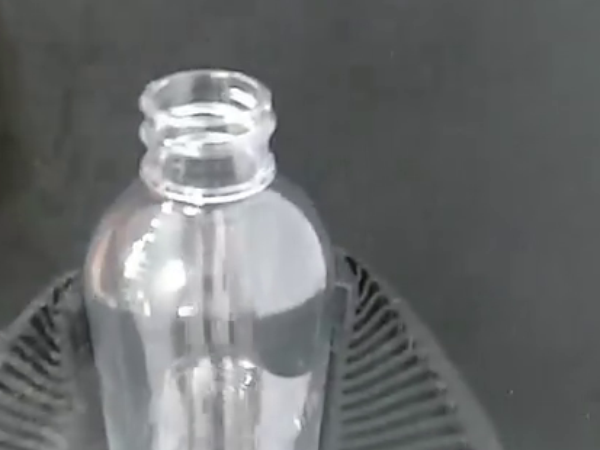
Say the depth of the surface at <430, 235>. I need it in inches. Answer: 8.6 inches
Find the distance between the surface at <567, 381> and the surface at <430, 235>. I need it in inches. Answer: 2.7 inches
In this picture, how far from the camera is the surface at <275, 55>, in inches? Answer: 8.0 inches
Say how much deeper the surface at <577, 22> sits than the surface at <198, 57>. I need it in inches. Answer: 1.2 inches
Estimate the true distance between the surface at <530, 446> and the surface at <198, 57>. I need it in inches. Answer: 6.6 inches
